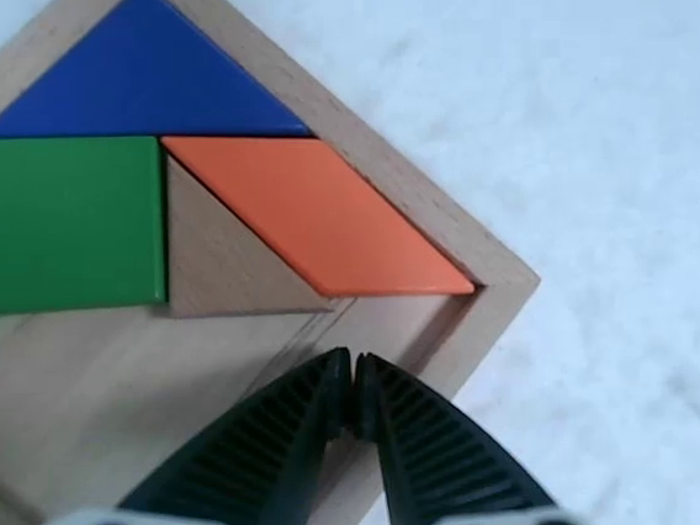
From the viewpoint of this photo, the surface at (290, 433) is 9.5 cm away.
Along the camera's viewing axis, the surface at (96, 415) is 11.5 cm out.
The camera depth at the surface at (303, 454) is 9.3 cm.
Straight-line distance, the surface at (303, 454) to the surface at (191, 131): 6.9 cm.
The surface at (163, 247) appears at a camera distance of 11.6 cm.
The distance from the surface at (163, 247) to the surface at (96, 415) is 3.7 cm.
In this image, the depth of the surface at (191, 131) is roughly 11.7 cm.
